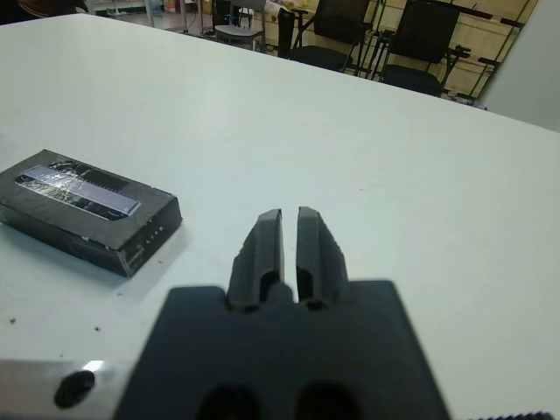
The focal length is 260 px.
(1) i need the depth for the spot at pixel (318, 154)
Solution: 30.0 centimeters.
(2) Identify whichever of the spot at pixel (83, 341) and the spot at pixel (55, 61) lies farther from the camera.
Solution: The spot at pixel (55, 61).
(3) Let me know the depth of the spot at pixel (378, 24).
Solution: 221.5 centimeters.
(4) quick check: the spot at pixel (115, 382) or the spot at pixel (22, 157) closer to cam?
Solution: The spot at pixel (115, 382).
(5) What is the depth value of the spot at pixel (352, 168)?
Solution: 28.7 centimeters.
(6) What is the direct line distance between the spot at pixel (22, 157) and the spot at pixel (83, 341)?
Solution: 20.2 centimeters.
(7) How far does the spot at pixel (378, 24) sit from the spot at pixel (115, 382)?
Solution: 289.2 centimeters.
